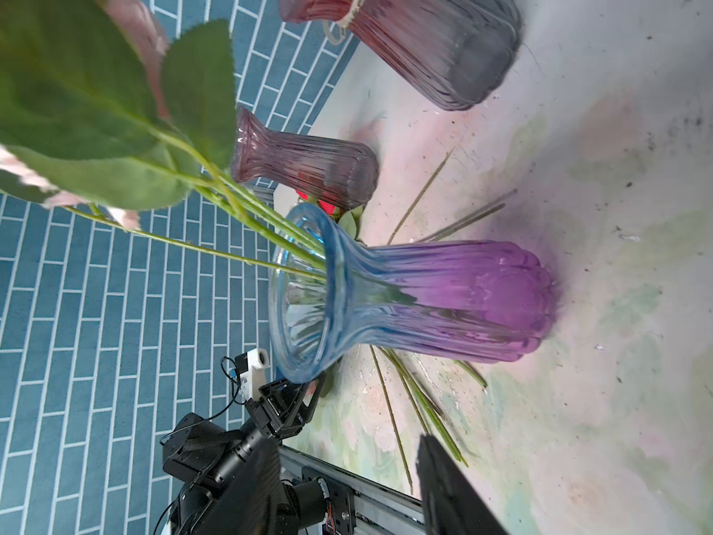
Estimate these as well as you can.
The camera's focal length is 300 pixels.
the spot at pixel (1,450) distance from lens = 54.1 centimetres
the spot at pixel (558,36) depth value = 28.7 centimetres
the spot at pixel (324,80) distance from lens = 68.0 centimetres
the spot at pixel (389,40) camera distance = 27.9 centimetres
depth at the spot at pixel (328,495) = 51.4 centimetres
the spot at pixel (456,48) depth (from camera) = 29.4 centimetres
